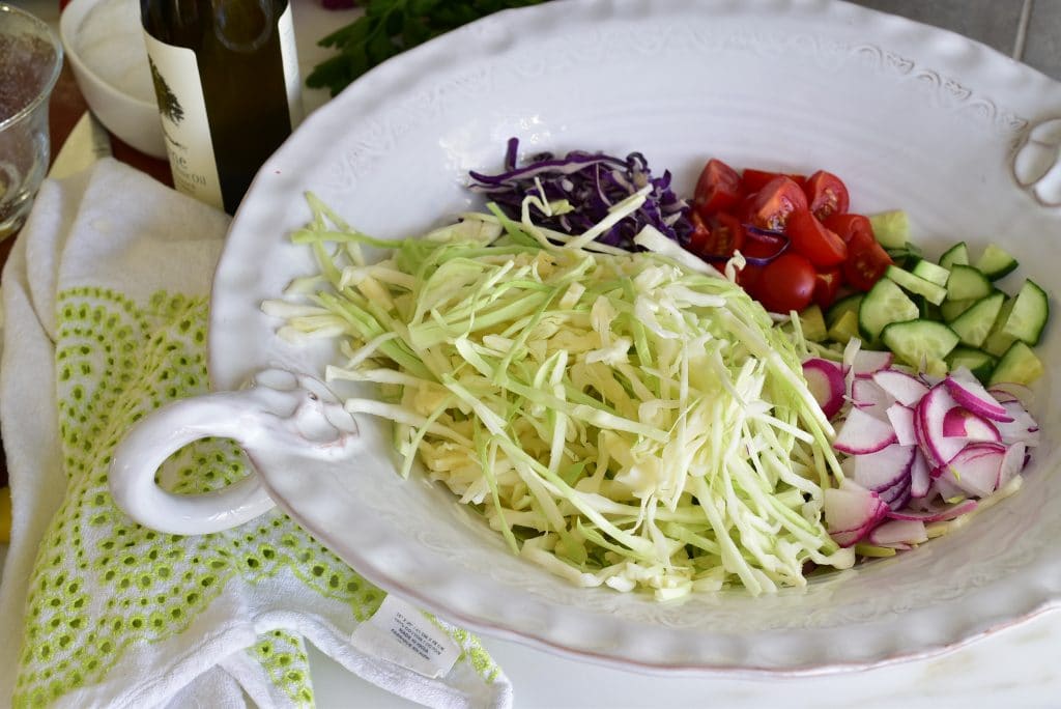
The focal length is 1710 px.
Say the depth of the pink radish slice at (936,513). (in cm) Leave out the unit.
59.4
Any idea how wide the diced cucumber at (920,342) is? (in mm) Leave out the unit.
18
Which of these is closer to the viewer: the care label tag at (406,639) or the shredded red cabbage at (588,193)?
care label tag
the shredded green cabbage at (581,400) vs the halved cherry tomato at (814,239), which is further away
halved cherry tomato
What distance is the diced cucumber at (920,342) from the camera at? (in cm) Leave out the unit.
65.1
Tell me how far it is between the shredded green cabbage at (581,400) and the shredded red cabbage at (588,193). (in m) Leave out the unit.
0.129
